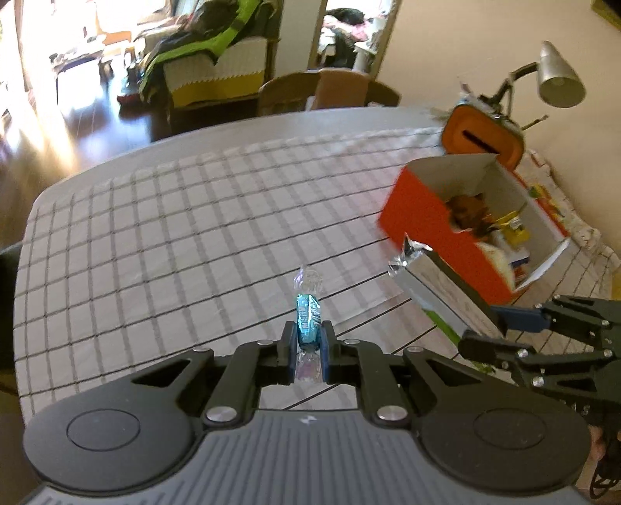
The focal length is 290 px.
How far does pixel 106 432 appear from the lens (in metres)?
0.043

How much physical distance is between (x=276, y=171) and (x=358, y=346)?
39.8 cm

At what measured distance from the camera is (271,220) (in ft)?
1.286

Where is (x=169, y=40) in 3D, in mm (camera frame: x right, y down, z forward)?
(-840, -1306, 1232)

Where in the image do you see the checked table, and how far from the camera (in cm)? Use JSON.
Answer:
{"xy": [163, 218], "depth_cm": 36.3}

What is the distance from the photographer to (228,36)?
131.9 cm

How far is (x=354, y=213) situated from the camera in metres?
0.428

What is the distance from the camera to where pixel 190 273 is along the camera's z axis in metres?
0.324

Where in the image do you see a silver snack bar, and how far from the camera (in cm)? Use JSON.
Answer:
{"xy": [439, 288], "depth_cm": 19.2}

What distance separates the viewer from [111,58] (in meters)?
2.303

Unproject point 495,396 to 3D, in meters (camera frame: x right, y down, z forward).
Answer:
(0.048, 0.036, 0.058)

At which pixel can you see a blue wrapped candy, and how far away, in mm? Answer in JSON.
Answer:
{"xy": [307, 319], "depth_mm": 136}

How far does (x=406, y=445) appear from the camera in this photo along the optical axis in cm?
4.8

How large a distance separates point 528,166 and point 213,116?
6.226 ft

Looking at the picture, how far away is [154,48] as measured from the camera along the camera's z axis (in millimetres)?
1268

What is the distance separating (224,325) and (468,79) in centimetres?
113.5

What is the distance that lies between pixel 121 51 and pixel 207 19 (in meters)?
2.552

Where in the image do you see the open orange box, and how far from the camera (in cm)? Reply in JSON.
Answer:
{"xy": [446, 229], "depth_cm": 31.1}

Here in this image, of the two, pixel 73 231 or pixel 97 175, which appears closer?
pixel 73 231

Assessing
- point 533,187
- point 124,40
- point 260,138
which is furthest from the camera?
point 124,40

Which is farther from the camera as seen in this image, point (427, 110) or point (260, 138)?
point (427, 110)
